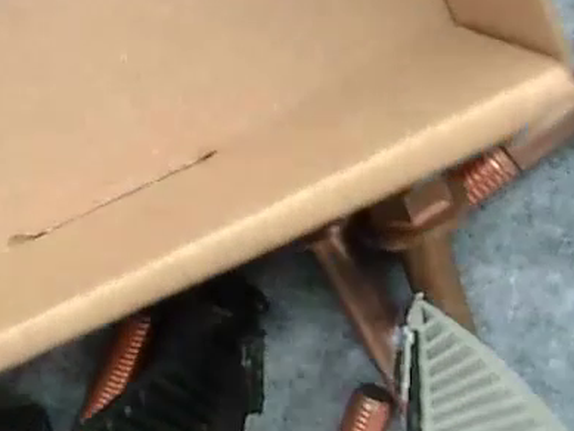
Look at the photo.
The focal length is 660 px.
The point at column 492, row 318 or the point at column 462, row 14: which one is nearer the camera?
point at column 462, row 14

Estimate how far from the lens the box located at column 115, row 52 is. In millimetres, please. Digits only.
125

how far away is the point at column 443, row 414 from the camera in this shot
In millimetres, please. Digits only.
96

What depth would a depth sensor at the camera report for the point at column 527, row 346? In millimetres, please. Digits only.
145

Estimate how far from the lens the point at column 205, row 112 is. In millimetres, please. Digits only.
128

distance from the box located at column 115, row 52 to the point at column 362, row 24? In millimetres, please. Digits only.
46

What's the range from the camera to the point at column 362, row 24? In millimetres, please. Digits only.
122

